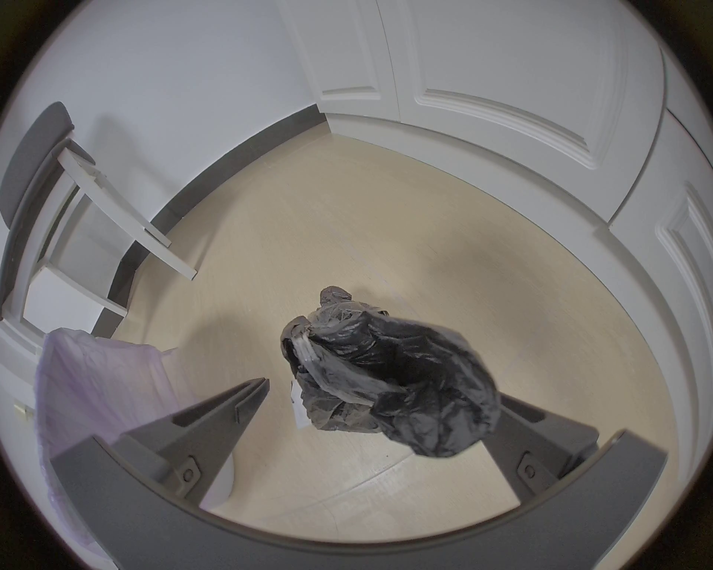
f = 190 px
### How far is the spot at pixel x=500, y=384 from where the picture was taken in cm?
about 16.3 cm

### How far does the spot at pixel x=227, y=277 lie from the point of view of this shot in cm?
about 34.3 cm

### Find the difference in distance from the camera, the spot at pixel x=210, y=206 versus the spot at pixel x=366, y=112. I need it in cm.
about 19.8 cm

### How far into the scene is the spot at pixel x=358, y=241, counting from the camera in cm?
about 30.0 cm

